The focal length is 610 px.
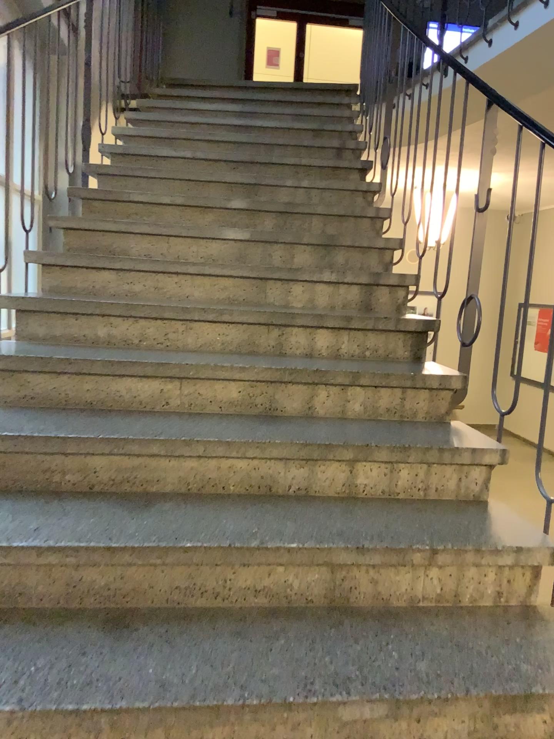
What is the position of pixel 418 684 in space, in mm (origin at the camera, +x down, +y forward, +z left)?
(636, 1208, -281)

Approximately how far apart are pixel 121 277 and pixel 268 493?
49.2 inches

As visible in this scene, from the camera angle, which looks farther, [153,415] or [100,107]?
[100,107]

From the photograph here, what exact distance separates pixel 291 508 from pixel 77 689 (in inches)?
27.1

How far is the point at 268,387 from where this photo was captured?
79.6 inches

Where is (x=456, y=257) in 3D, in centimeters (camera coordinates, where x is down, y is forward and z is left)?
(-38, 224, -66)

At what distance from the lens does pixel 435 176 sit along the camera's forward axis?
255 cm

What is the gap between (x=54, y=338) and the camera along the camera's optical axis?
219 centimetres

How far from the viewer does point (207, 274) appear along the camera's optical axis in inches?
102

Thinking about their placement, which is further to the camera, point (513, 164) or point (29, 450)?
point (513, 164)

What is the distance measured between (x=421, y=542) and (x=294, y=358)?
36.5 inches

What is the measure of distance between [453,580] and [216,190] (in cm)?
236

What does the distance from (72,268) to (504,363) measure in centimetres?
178

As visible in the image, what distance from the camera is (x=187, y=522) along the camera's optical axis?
4.94 feet

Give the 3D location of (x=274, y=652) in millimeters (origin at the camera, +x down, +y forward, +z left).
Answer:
(603, 1271, 4)

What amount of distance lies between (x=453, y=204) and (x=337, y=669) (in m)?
1.77

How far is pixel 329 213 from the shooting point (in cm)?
315

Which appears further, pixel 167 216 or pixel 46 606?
pixel 167 216

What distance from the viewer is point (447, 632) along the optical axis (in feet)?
4.55

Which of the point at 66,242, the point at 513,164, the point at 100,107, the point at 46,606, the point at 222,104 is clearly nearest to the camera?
the point at 46,606

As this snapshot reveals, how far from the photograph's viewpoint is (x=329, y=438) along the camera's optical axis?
5.93 ft

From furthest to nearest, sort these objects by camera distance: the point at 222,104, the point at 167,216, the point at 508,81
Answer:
the point at 222,104 → the point at 508,81 → the point at 167,216

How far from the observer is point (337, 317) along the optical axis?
91.5 inches
